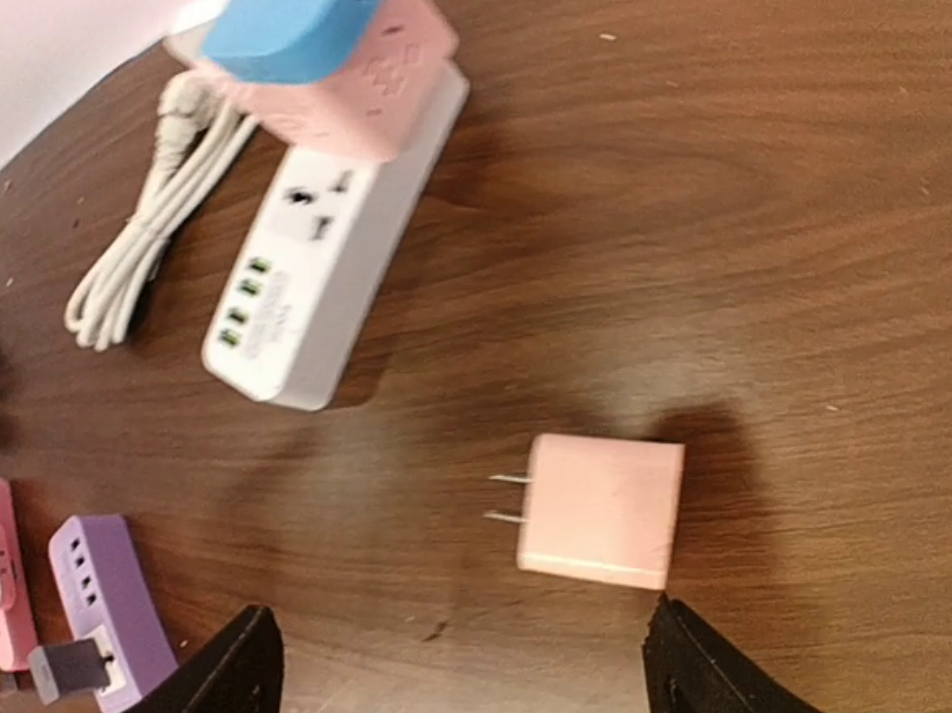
(1) From the camera's view, which side of the pink plug near (601,510) should I push, left or right, to slide it toward the pink adapter near (358,96)?
[A] left [B] right
Solution: [B]
(2) If you slide a card upward over the picture from the bottom, which of the pink plug near (601,510) or the pink adapter near (358,96) disappears sooner?
[A] the pink plug [B] the pink adapter
Solution: [A]
(3) Which side should I shove the white power strip near (333,259) from, left or right, so it slides out of the frame across the closer side edge?
[A] right [B] left
Solution: [A]
(4) Coming at the pink plug near (601,510) from the same side as the blue adapter near (301,15): is that the left or right in the camera image?
[A] left [B] right
Solution: [A]
